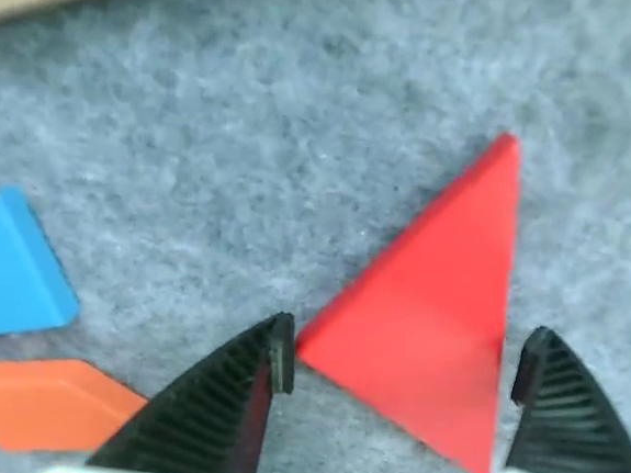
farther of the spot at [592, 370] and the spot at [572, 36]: The spot at [592, 370].
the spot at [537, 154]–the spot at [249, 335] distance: 7 centimetres.
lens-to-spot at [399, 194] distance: 11 centimetres.
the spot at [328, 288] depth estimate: 12 centimetres.
